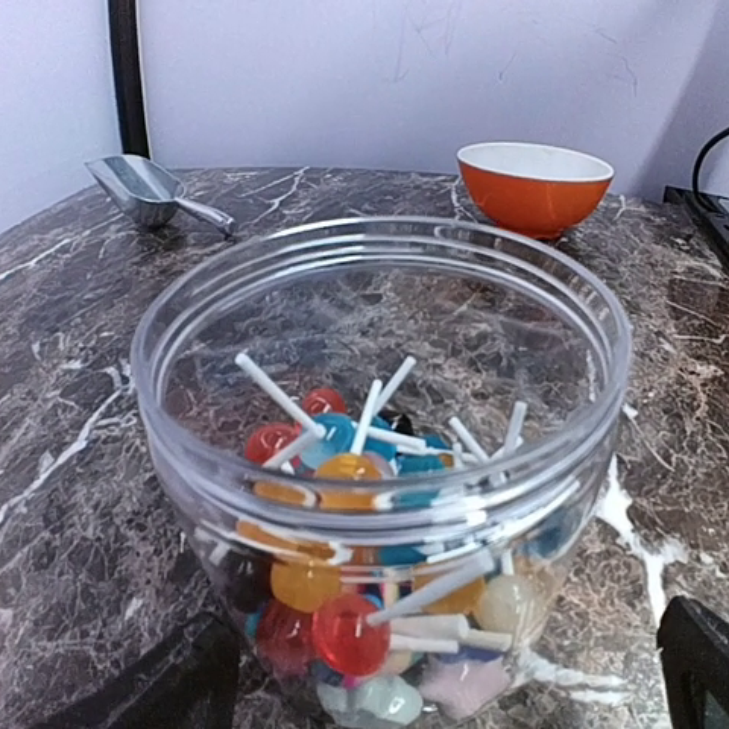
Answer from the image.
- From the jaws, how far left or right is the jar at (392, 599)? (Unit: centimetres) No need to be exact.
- Something like 1 centimetre to the left.
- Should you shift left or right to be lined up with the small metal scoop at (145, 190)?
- Looks like left.
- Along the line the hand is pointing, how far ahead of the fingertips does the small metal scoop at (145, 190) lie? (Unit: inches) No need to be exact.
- Still 13 inches.
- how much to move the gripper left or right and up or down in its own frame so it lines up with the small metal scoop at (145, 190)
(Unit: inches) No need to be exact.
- It's 10 inches left and 3 inches up.
